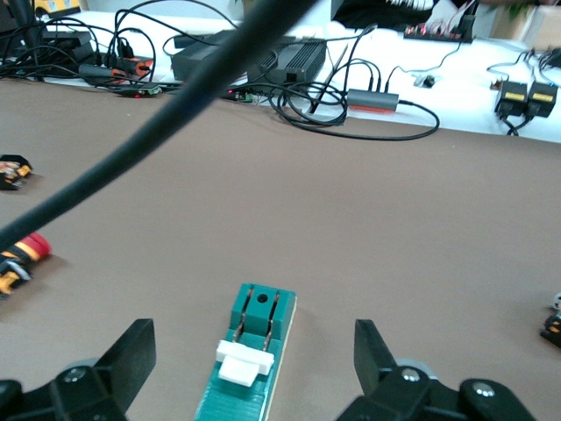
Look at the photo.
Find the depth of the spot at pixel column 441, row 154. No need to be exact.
~52 cm.
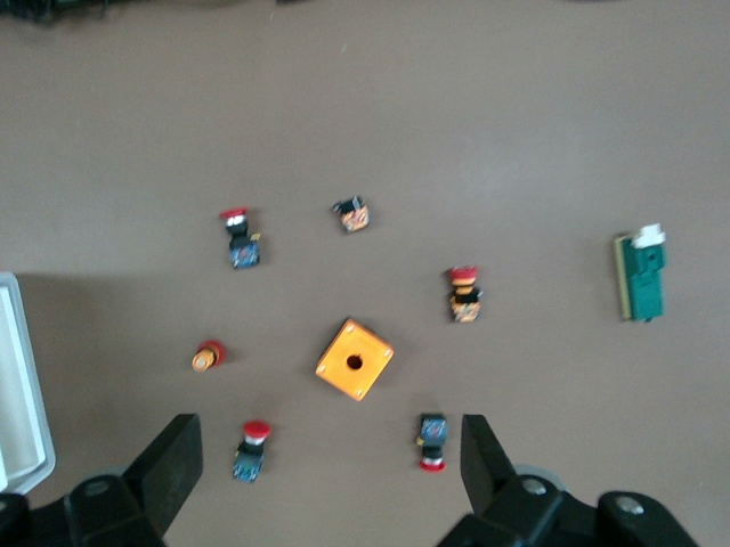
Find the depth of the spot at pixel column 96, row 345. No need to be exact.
~62 cm.
